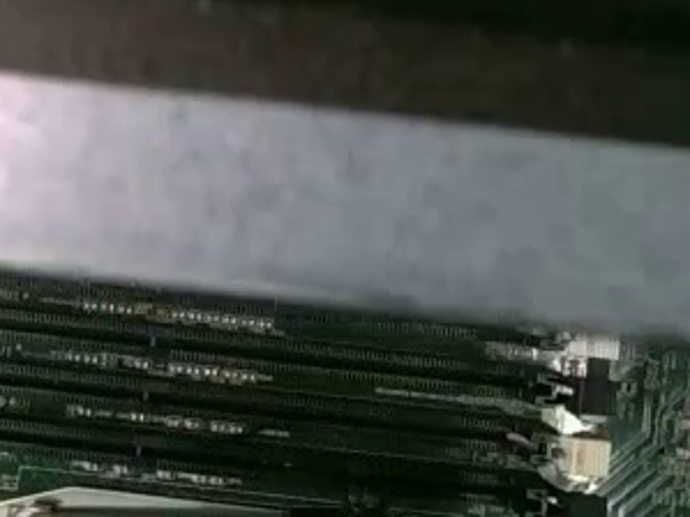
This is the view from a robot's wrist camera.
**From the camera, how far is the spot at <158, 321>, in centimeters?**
Approximately 17.6 centimeters.

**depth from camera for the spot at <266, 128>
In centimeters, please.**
Approximately 3.0 centimeters.

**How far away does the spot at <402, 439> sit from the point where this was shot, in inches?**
Approximately 7.1 inches.

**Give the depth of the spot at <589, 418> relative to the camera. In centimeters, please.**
Approximately 17.3 centimeters.

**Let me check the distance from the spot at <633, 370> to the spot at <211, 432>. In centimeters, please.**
Approximately 8.4 centimeters.

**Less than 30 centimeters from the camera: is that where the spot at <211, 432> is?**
Yes.

